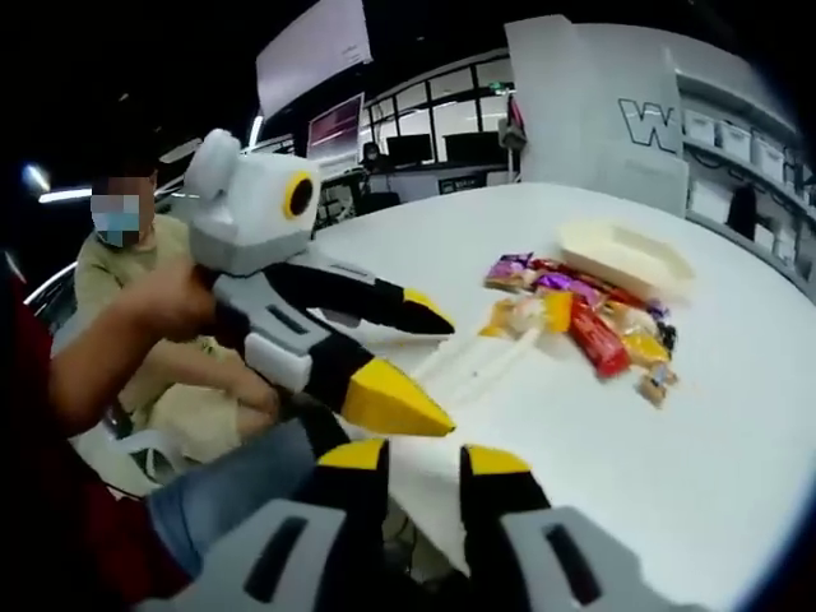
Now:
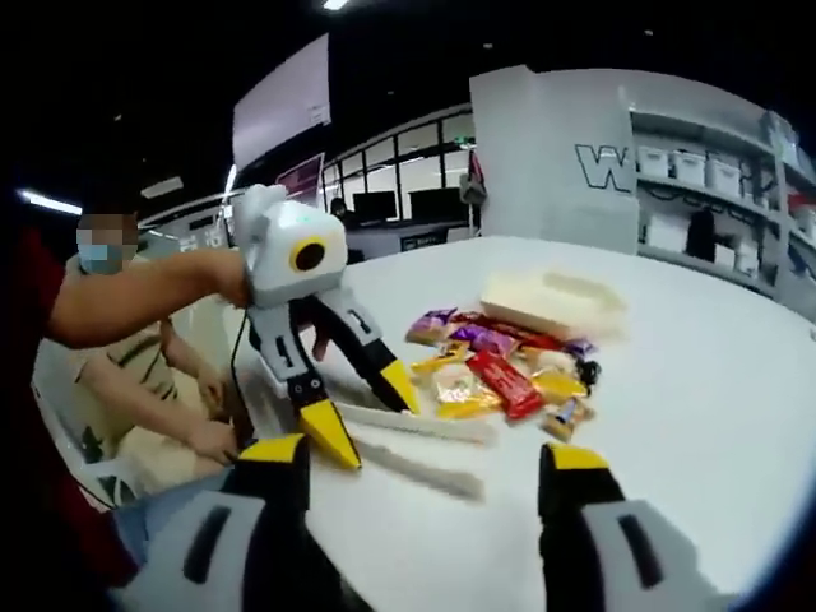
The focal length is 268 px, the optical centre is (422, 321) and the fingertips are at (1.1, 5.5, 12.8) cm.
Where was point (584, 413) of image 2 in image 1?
[672, 378]
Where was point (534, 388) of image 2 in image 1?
[623, 346]
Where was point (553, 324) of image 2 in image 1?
[637, 281]
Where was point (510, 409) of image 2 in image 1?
[600, 366]
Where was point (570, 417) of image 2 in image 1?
[663, 381]
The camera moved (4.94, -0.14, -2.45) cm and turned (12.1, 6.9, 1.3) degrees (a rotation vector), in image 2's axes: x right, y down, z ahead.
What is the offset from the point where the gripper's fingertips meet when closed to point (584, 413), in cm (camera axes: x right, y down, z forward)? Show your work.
In image 1: (672, 378)
Lens distortion: too large to triangulate
Depth by eye ≈ 16.3 cm
Right of the camera ≈ 12.0 cm
Down from the camera ≈ 6.9 cm
Offset = (right, down, depth) - fingertips = (12.0, 6.9, 16.3) - (1.1, 5.5, 12.8) = (10.9, 1.4, 3.5) cm
Is that point where the fingertips would close? no
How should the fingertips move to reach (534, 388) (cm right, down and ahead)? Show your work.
In image 1: (623, 346)
Lens distortion: too large to triangulate
Depth by eye ≈ 18.9 cm
Right of the camera ≈ 8.7 cm
Down from the camera ≈ 5.2 cm
Offset = (right, down, depth) - fingertips = (8.7, 5.2, 18.9) - (1.1, 5.5, 12.8) = (7.6, -0.3, 6.1) cm
Is that point where the fingertips would close? no
